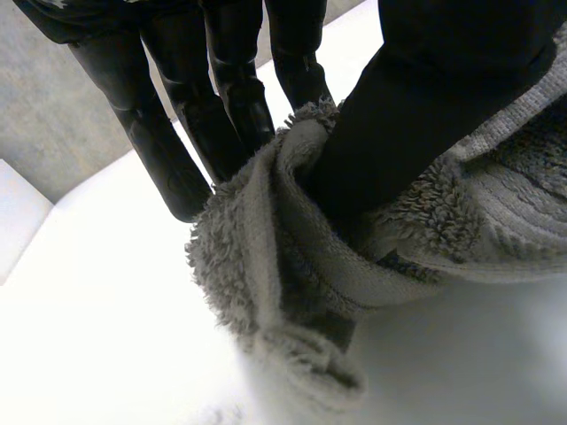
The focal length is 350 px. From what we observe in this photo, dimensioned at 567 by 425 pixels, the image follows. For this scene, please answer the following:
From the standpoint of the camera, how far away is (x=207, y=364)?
16.0cm

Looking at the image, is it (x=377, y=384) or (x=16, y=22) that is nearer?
(x=377, y=384)

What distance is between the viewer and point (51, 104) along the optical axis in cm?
55.7

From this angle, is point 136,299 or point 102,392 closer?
point 102,392

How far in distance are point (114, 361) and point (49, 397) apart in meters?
0.048

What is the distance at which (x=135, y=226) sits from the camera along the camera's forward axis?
1.090 feet

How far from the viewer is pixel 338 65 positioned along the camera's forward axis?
401 mm

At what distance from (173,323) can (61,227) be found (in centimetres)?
36.4

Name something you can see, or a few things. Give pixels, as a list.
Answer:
- bunched cloth (292, 293)

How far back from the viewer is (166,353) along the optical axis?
0.585 ft

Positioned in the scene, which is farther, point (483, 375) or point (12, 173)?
point (12, 173)

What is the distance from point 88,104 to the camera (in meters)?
0.571

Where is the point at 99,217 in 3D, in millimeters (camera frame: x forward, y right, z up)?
(414, -221, -2)

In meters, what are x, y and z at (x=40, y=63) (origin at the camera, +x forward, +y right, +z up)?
(0.528, -0.374, 0.234)

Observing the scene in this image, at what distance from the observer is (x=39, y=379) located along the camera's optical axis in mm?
220

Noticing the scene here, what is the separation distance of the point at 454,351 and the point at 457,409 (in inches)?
0.74

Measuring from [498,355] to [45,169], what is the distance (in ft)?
2.285

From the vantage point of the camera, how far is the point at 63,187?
2.023ft
